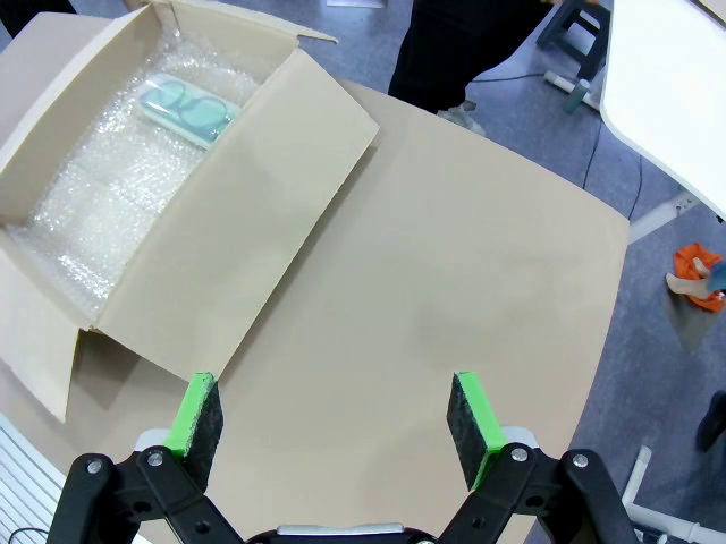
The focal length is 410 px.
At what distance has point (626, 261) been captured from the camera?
1391 millimetres

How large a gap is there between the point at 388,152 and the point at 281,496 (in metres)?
0.393

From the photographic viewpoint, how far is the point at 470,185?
1.499ft

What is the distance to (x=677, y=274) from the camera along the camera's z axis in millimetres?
1364

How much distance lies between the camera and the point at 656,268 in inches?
54.94

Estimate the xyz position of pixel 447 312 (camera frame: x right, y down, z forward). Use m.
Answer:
(0.087, 0.033, 0.418)

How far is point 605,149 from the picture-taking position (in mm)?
1539

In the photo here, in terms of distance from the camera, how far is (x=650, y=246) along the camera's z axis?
1419 mm

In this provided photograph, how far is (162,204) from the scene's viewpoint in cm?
42.1

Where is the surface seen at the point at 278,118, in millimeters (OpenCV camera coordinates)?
(-83, -159, 374)

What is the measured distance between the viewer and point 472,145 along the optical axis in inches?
18.59

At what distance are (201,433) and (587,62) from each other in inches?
83.44

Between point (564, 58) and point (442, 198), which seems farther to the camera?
point (564, 58)

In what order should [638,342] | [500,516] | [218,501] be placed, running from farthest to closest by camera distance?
[638,342] → [218,501] → [500,516]

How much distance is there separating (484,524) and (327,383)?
33.0 cm

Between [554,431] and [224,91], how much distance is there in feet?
1.843

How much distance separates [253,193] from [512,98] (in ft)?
5.225

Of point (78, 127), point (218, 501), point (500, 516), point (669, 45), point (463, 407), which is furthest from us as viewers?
point (669, 45)

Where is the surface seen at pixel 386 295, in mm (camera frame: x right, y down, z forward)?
(23, 15, 419)

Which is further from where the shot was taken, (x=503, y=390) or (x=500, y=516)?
(x=503, y=390)

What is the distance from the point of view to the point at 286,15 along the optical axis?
5.422 ft

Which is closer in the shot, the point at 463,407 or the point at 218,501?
the point at 463,407

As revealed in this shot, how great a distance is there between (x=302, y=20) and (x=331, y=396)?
72.83 inches
